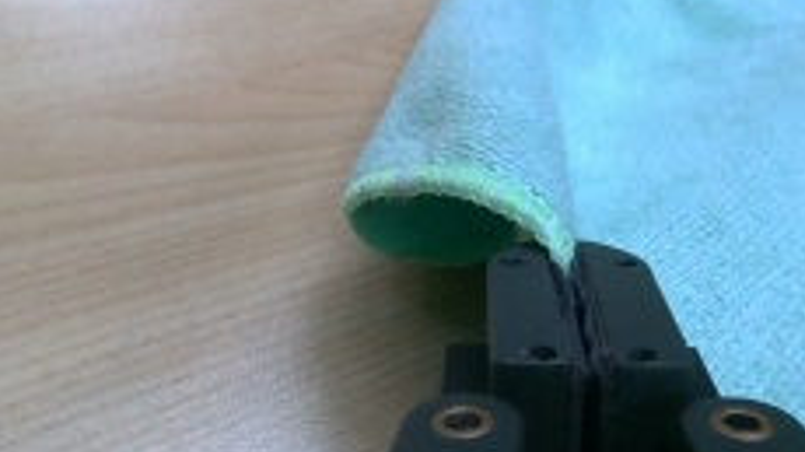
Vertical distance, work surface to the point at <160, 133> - 0.0 cm
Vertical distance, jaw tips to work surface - 5.6 cm
